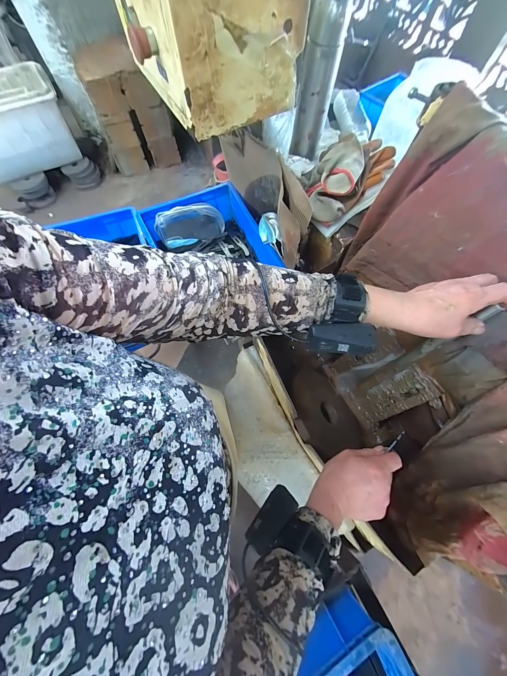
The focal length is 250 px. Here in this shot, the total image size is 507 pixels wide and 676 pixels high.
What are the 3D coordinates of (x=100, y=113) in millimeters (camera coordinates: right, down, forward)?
(-932, -1372, 1516)

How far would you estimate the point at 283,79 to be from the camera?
400 millimetres

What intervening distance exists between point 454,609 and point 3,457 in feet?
5.30

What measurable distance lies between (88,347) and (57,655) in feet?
0.49

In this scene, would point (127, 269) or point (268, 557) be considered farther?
point (268, 557)

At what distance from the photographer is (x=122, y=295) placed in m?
0.18

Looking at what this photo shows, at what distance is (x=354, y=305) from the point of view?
11.17 inches

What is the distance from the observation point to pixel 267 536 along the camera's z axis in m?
0.29

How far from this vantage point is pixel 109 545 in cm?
13.4

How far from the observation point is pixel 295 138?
1.879 feet

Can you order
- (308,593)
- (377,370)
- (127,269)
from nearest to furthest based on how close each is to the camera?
(127,269) → (308,593) → (377,370)

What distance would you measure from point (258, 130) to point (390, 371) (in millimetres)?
612

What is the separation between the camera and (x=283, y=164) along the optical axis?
509 millimetres

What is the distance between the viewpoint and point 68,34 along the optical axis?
146.3cm

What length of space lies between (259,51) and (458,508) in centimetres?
74.4

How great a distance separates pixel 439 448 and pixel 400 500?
128 mm

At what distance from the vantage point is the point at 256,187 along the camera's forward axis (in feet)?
2.14

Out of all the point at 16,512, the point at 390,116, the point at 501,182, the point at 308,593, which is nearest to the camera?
the point at 16,512

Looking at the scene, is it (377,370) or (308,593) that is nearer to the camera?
(308,593)

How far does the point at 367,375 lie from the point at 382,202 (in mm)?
325

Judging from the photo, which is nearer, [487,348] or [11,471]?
[11,471]

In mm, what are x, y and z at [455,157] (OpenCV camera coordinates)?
(278, -248, 341)

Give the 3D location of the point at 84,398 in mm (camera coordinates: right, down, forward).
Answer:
(-107, 38, 157)
